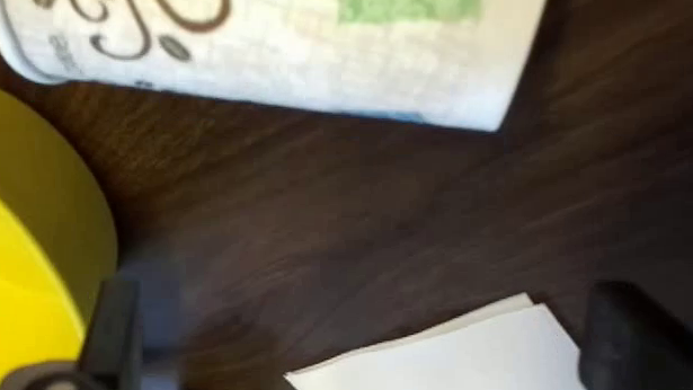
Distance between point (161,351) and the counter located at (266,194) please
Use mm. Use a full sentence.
The estimated distance from the counter located at (266,194) to point (161,351) is 130 millimetres.
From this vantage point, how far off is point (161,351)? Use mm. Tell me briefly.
Point (161,351) has a depth from the camera of 390 millimetres.
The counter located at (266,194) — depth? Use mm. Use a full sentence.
By my estimate, the counter located at (266,194) is 303 millimetres from the camera.
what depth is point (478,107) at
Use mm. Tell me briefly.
The camera sees point (478,107) at a depth of 187 millimetres.
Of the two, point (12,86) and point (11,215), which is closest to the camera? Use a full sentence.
Of point (12,86) and point (11,215), the one in front from the camera's view is point (11,215).
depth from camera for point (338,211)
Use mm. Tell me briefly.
The picture puts point (338,211) at a depth of 296 millimetres.
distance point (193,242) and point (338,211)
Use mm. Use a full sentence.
Point (338,211) lies at a distance from point (193,242) of about 72 millimetres.
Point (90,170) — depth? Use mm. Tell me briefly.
The camera sees point (90,170) at a depth of 329 millimetres.
